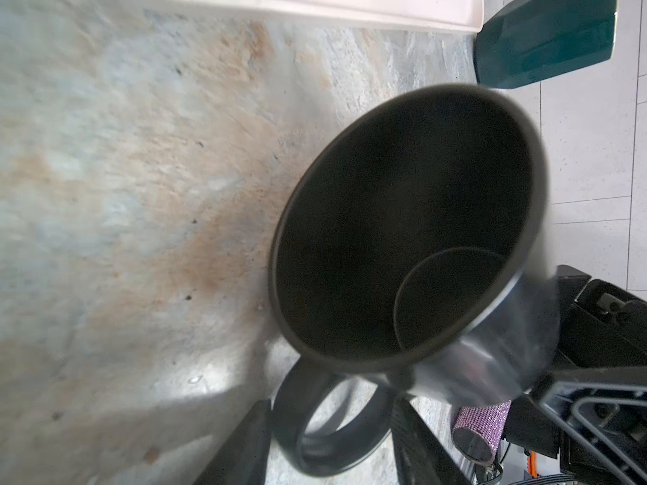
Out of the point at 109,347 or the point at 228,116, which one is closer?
the point at 109,347

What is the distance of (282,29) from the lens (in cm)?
10.4

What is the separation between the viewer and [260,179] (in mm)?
95

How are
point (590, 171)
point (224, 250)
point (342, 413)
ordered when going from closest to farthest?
point (224, 250) → point (342, 413) → point (590, 171)

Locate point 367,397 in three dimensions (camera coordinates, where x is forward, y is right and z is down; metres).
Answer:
(0.142, 0.024, 0.078)

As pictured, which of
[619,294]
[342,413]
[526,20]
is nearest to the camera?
[342,413]

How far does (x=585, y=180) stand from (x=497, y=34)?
367mm

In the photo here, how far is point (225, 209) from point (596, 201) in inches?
26.09

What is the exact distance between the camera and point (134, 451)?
6.5cm

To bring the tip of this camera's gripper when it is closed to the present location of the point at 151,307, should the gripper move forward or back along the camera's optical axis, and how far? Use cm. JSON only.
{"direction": "back", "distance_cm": 2.3}

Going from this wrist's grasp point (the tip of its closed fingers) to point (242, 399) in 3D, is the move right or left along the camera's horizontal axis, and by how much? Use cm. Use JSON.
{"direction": "left", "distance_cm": 3.0}

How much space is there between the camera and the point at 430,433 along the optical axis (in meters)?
0.072

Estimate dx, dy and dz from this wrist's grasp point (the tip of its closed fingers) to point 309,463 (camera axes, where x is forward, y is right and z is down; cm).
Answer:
(0.3, -0.9, 2.1)

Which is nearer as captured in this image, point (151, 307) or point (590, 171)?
point (151, 307)

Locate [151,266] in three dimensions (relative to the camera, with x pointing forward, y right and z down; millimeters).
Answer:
(70, -44, 6)

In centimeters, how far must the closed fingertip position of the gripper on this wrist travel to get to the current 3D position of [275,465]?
3.0

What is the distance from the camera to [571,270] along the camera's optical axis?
0.607 feet

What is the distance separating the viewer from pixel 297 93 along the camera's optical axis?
0.108 metres

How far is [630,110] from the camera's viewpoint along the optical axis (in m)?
0.429

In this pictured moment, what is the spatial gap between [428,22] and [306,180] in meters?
0.183

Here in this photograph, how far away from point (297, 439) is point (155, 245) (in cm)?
7.0

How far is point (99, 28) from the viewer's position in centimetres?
6.5

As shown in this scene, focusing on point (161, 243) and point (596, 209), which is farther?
point (596, 209)

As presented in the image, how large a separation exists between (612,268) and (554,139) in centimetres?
25.3

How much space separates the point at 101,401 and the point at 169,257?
0.033 metres

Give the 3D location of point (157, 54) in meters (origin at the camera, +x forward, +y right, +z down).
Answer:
(0.074, -0.042, -0.045)

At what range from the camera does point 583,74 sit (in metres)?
0.453
